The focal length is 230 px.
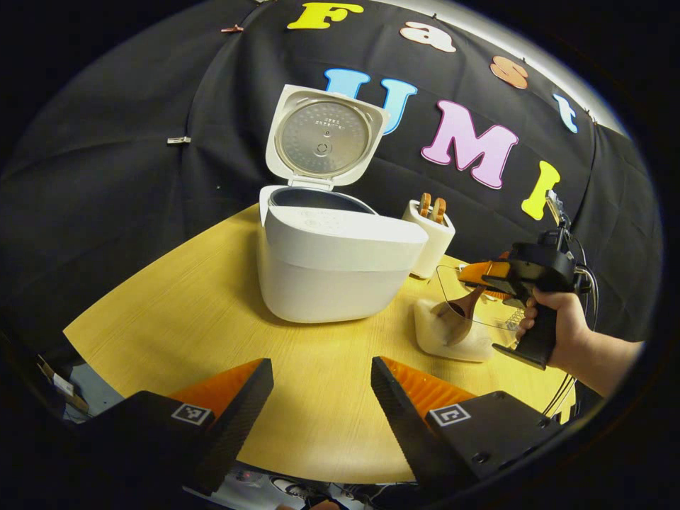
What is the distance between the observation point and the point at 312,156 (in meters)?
0.442

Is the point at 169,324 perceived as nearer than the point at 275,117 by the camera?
Yes

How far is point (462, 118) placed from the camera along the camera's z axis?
58.3 cm

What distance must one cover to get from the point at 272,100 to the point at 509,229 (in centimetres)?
106.8

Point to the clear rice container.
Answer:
[431, 340]

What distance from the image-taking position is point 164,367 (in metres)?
0.192

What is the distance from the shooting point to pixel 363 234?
0.247 metres

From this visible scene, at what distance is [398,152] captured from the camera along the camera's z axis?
694mm

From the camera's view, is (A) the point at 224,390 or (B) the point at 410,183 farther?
(B) the point at 410,183

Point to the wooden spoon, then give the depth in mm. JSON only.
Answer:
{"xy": [458, 320], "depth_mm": 337}

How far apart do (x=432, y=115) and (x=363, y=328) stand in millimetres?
794

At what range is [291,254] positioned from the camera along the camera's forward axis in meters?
0.238

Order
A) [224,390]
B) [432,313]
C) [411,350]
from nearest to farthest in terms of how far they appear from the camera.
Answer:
[224,390]
[411,350]
[432,313]

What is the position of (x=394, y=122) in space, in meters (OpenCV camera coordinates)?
(0.199, -0.518, 0.645)

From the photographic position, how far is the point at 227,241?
1.641ft

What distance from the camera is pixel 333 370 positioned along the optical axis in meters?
0.280

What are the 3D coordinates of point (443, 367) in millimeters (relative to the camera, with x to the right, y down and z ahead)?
(186, 219, 319)

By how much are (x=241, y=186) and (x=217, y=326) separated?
674mm

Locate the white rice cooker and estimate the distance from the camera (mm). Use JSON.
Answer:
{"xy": [332, 262], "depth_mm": 250}

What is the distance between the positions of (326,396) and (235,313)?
0.201 meters
